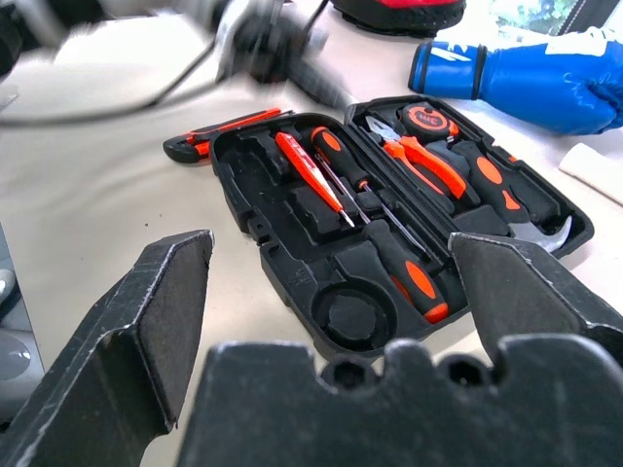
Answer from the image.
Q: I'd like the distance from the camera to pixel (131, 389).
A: 6.1 cm
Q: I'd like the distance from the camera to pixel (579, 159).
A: 38.9 cm
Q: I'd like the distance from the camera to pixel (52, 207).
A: 29.7 cm
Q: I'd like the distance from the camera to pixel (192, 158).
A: 34.9 cm
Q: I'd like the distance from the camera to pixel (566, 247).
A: 31.0 cm
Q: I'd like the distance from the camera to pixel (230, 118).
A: 40.5 cm
